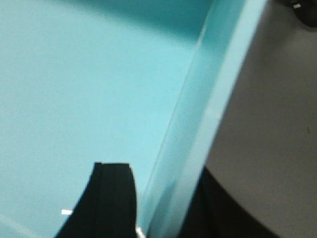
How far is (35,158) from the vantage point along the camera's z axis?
196 mm

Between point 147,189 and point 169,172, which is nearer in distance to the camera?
point 169,172

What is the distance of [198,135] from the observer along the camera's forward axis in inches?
3.98

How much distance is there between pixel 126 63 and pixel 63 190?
3.27 inches

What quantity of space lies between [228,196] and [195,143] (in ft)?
0.058

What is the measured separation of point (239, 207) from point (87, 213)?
0.124 ft

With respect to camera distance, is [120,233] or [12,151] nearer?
[120,233]

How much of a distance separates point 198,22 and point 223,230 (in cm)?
13.9

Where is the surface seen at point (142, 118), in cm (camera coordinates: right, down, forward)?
(-1.0, -0.1, 19.7)

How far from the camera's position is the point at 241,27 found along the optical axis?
0.107 metres

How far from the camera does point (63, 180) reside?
7.83 inches

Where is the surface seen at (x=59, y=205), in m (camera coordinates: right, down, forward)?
(-0.059, 0.051, 0.200)

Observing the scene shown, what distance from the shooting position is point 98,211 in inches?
3.36

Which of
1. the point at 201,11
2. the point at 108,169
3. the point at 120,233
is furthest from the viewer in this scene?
the point at 201,11

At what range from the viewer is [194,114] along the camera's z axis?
0.128 meters

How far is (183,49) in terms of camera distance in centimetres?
19.0

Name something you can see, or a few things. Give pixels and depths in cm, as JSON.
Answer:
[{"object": "bin", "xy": [31, 79], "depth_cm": 18.7}]

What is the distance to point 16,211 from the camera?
0.199 m
